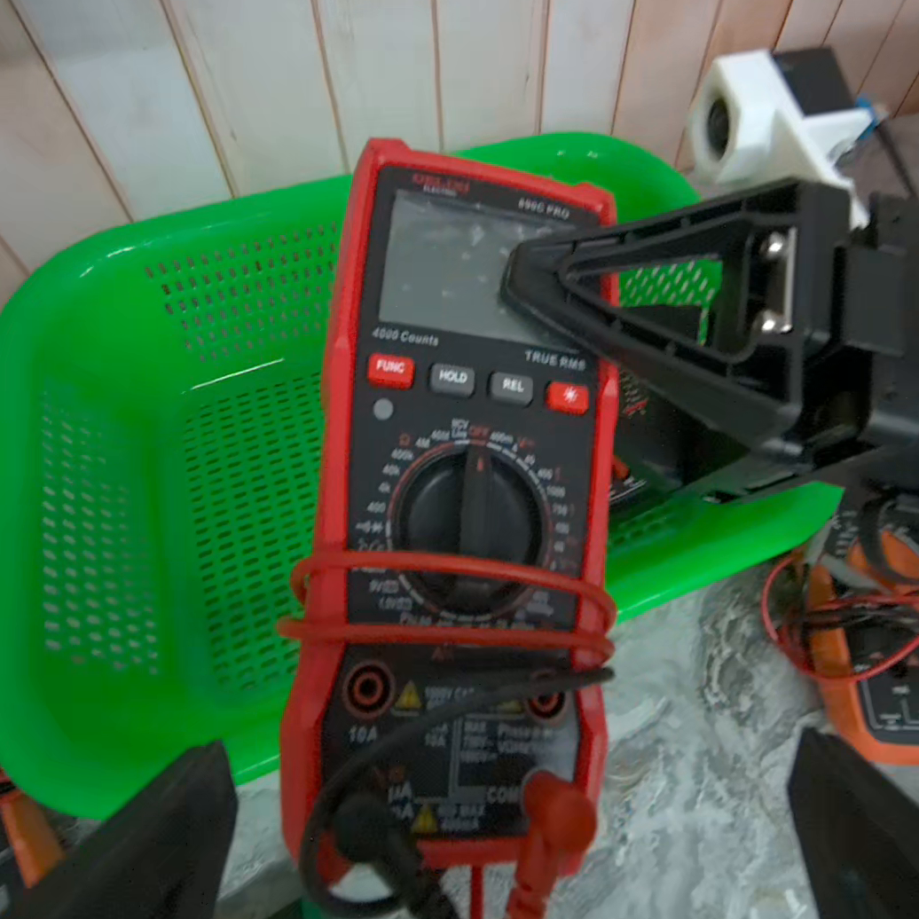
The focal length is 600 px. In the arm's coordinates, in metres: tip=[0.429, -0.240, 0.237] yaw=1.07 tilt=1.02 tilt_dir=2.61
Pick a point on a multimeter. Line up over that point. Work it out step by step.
Multimeter: at (470, 414)
Spot straight below the gripper: (504, 777)
Error right in the image ≈ -0.009 m
Error up in the image ≈ 0.073 m
Image right, in the arm's axes = (cos(yaw), sin(yaw)) = (cos(1.07), sin(1.07)) = (0.480, 0.877)
Image up, in the arm's axes = (-sin(yaw), cos(yaw)) = (-0.877, 0.480)
Move = error right × image right + error up × image up = -0.009 × (0.480, 0.877) + 0.073 × (-0.877, 0.480) = (-0.068, 0.027) m
New position = tip + move = (0.429, -0.240) + (-0.068, 0.027) = (0.361, -0.213) m
Length of the move = √((-0.068)² + 0.027²) = 0.073 m
Lined up to begin with (within 0.02 m)? 0.073 ≥ 0.02, so no
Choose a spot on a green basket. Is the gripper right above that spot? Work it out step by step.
Green basket: at (157, 343)
Spot straight below the gripper: (504, 777)
Error right in the image ≈ -0.200 m
Error up in the image ≈ 0.215 m
Image right, in the arm's axes = (cos(yaw), sin(yaw)) = (cos(1.07), sin(1.07)) = (0.480, 0.877)
Image up, in the arm's axes = (-sin(yaw), cos(yaw)) = (-0.877, 0.480)
Move = error right × image right + error up × image up = -0.200 × (0.480, 0.877) + 0.215 × (-0.877, 0.480) = (-0.285, -0.072) m
New position = tip + move = (0.429, -0.240) + (-0.285, -0.072) = (0.144, -0.312) m
Length of the move = √((-0.285)² + (-0.072)²) = 0.294 m
Lined up (within 0.02 m)? 0.294 ≥ 0.02, so no
